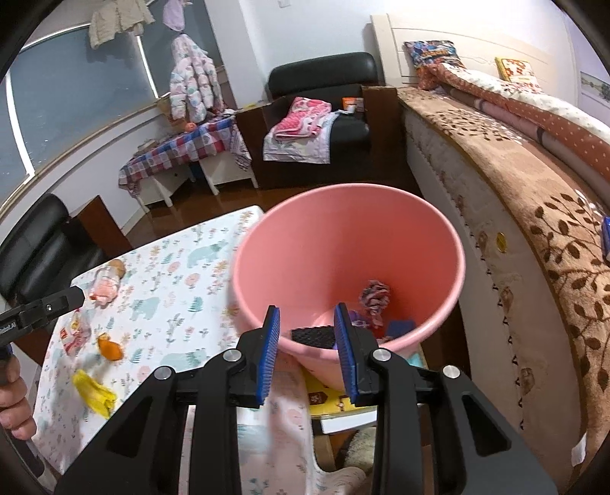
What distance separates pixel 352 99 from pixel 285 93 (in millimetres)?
513

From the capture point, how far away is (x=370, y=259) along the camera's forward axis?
1.131 feet

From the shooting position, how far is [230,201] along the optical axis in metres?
1.522

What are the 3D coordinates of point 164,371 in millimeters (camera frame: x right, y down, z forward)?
(-50, 43, 64)

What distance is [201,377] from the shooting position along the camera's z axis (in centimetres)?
6.4

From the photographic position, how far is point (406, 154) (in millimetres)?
1124

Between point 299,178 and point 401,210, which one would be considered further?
point 299,178

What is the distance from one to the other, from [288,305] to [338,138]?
1.072 metres

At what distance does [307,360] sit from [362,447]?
434 mm

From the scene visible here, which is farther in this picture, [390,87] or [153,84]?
[153,84]

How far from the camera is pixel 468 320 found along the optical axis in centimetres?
47.4

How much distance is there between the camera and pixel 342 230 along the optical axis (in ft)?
1.065

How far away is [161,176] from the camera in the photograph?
5.406 ft

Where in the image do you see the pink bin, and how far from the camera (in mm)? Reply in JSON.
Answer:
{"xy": [454, 244], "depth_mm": 185}

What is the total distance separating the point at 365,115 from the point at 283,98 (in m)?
0.617

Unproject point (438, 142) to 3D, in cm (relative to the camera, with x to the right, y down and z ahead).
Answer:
(43.5, -35.6, 62.4)

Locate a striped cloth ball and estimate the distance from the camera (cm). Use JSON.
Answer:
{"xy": [376, 297], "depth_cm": 34.9}

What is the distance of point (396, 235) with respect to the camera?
0.960 feet

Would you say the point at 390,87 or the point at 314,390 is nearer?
the point at 314,390
